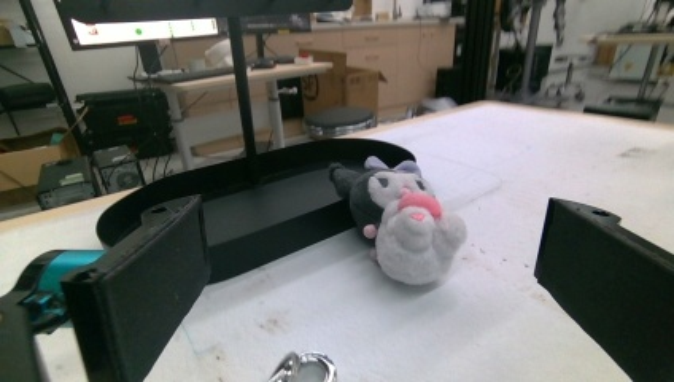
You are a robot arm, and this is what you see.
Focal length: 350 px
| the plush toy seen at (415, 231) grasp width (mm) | 54 |
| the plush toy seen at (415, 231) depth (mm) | 197 |
